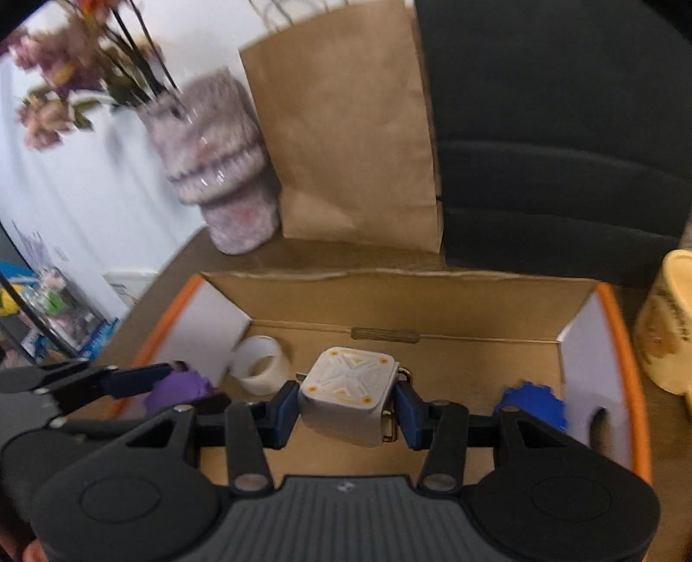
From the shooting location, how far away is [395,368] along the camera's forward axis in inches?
5.55

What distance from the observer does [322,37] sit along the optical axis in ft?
0.724

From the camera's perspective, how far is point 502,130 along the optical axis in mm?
199

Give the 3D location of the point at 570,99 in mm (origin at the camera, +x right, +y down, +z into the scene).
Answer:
(164, -156, 154)

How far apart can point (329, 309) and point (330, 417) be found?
0.472 ft

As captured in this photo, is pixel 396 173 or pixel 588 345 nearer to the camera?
pixel 588 345

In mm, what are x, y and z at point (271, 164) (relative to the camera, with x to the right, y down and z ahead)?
(-99, -192, 379)

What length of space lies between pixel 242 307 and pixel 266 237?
0.155 m

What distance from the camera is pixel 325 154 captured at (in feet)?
1.019

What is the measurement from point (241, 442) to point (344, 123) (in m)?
0.299

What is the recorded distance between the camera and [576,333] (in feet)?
0.614

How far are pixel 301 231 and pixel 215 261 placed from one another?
0.137m

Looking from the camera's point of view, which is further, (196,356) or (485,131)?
(196,356)

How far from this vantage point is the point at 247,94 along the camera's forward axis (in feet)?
1.093

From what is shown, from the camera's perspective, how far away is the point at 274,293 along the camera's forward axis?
0.270 m

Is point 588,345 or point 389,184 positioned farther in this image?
point 389,184

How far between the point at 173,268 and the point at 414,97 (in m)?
0.415

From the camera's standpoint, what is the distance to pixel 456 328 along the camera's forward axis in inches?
9.45

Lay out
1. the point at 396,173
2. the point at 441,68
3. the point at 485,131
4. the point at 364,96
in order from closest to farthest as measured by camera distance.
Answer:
the point at 441,68, the point at 485,131, the point at 364,96, the point at 396,173

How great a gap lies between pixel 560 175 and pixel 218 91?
1.148 ft

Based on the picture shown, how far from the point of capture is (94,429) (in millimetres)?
102

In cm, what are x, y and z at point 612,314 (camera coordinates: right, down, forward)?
(15.9, 0.1, 14.5)

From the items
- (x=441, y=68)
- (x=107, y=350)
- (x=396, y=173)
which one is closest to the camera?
(x=441, y=68)
